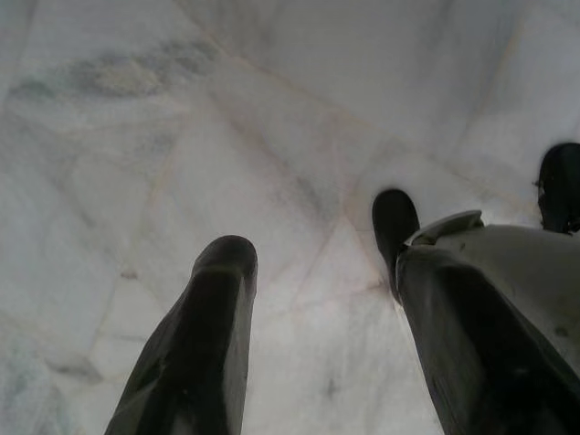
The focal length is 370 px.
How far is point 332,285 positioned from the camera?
0.66 meters

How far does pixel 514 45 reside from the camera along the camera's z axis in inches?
22.24

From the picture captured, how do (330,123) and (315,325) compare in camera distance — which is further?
(315,325)

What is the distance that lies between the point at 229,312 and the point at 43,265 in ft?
2.68

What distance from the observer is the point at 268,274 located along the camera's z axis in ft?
2.19

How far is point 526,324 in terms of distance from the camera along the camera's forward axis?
0.215 feet

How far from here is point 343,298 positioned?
2.152 feet

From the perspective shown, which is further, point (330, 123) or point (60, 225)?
point (60, 225)

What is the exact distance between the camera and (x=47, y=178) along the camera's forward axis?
2.301 feet

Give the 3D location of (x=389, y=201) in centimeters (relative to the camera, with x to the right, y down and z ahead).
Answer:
(16.4, -2.6, 61.2)

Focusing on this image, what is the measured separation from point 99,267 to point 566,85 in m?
0.85

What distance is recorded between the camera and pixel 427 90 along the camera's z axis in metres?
0.59

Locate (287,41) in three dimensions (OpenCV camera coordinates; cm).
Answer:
(-0.4, -28.7, 60.6)

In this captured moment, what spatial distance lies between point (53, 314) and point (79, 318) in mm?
57

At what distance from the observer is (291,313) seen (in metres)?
0.67

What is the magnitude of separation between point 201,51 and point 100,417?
0.75 metres

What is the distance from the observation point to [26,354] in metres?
0.76

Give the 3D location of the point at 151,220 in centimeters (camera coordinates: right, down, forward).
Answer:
(-25.4, 0.6, 68.4)

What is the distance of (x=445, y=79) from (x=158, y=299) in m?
0.63

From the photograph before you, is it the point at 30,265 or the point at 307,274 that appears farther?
the point at 30,265

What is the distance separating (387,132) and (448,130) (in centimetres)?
9.5
